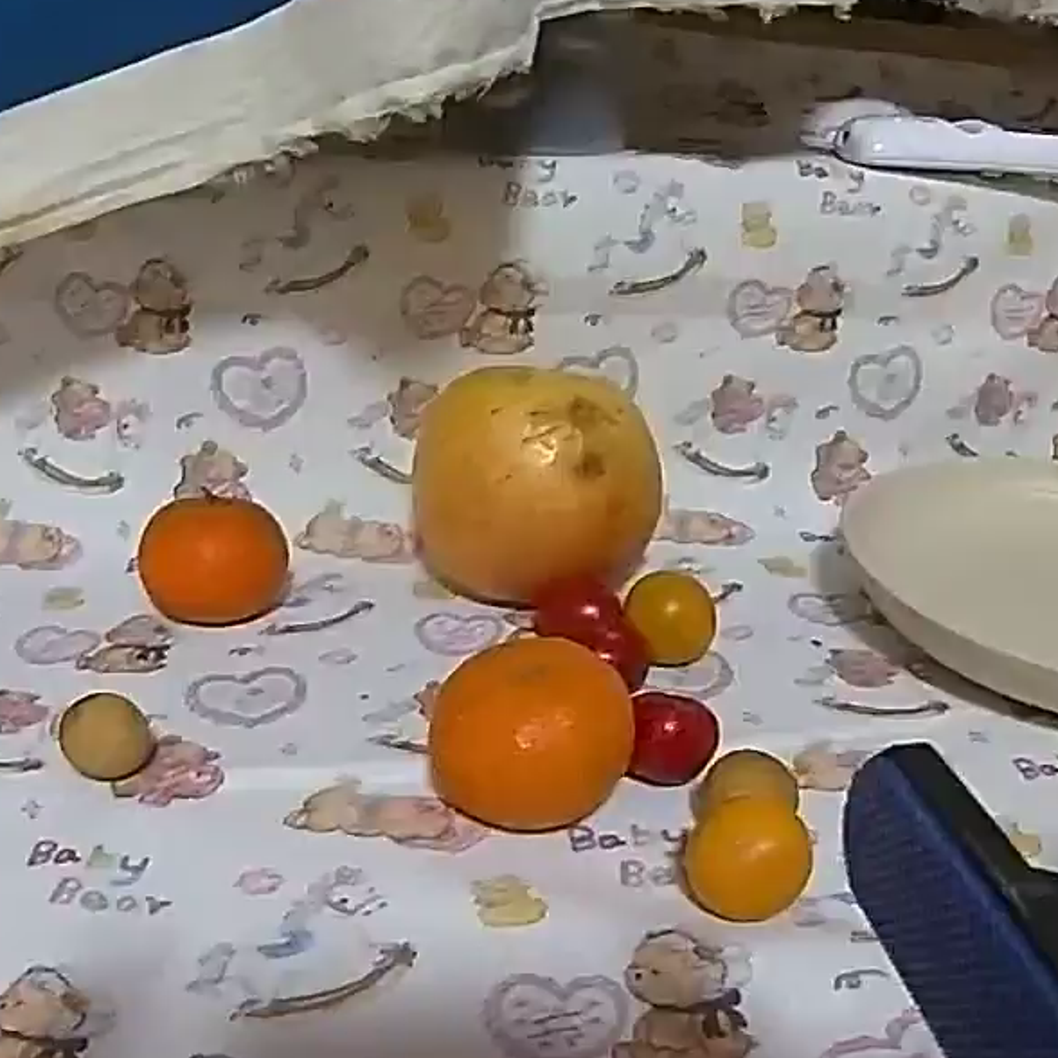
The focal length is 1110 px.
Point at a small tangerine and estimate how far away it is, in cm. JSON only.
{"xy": [211, 558], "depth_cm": 35.5}
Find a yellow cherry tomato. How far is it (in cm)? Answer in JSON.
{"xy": [670, 616], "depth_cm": 32.7}
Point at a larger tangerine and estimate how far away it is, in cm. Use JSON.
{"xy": [531, 733], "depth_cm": 24.8}
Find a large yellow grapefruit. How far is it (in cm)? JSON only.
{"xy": [535, 483], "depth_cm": 34.8}
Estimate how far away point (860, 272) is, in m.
0.426
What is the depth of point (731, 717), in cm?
30.2
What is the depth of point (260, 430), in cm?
43.3
